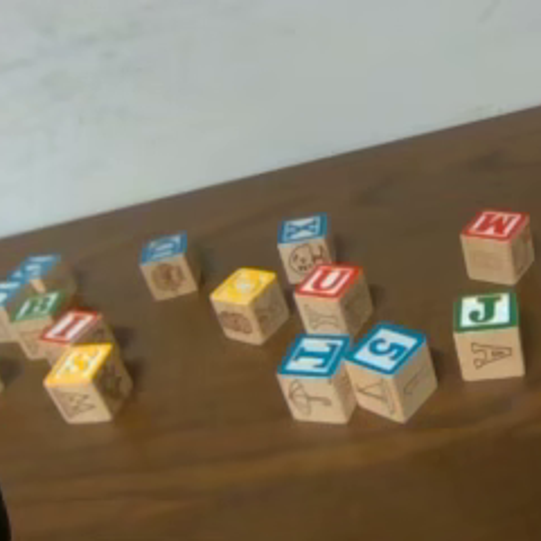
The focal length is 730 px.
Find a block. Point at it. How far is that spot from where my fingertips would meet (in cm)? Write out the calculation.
Where the fingertips would meet: at (358, 522), depth: about 9.5 cm
Block: at (391, 359), depth: about 33.5 cm
Ahead = object depth - fingertip depth = 33.5 - 9.5 = 24.0 cm
Right of the fingertips: about 1.4 cm
Down from the fingertips: about 1.4 cm
Distance = sqrt(ahead^2 + right^2 + down^2) = sqrt(24.0^2 + 1.4^2 + 1.4^2) = 24.1 cm
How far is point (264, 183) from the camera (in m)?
0.609
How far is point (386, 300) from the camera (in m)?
0.426
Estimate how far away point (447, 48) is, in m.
0.586
